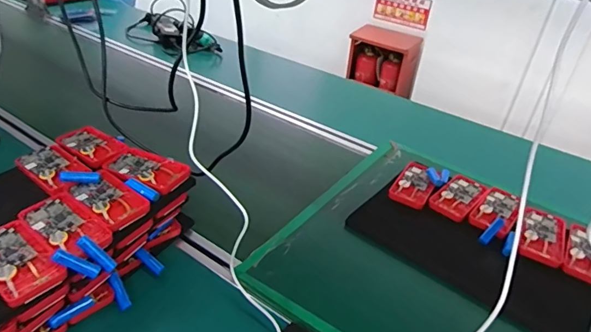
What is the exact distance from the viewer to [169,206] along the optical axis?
1.988 feet

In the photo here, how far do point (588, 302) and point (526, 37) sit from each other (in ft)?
4.89

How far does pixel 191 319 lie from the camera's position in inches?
21.78

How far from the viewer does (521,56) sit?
181.1 centimetres

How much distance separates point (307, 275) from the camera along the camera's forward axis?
63.7 cm

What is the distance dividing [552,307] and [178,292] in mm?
509

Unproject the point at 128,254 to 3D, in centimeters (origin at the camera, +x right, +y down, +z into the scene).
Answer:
(-22.5, 11.9, 58.5)

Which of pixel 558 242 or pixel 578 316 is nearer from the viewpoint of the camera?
pixel 578 316

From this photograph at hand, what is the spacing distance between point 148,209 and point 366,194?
1.264ft

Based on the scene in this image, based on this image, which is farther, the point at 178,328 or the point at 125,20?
the point at 125,20

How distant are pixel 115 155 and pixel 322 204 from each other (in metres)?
0.34

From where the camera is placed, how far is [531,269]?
0.65 m

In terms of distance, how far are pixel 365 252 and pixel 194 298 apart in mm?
270

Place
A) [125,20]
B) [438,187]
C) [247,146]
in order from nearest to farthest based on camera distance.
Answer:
[438,187] → [247,146] → [125,20]

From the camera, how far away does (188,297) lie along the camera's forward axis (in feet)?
1.89

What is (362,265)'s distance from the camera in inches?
26.40

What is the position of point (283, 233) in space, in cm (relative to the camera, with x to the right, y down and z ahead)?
(-1.9, 10.5, 67.6)

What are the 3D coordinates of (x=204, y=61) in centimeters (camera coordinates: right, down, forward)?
(-28.6, -32.8, 136.3)

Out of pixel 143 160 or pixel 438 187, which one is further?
pixel 438 187

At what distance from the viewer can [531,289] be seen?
2.032ft

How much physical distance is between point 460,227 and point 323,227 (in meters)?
0.23

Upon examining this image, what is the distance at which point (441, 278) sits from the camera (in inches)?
25.92

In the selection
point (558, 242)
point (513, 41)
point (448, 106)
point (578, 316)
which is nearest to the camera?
point (578, 316)
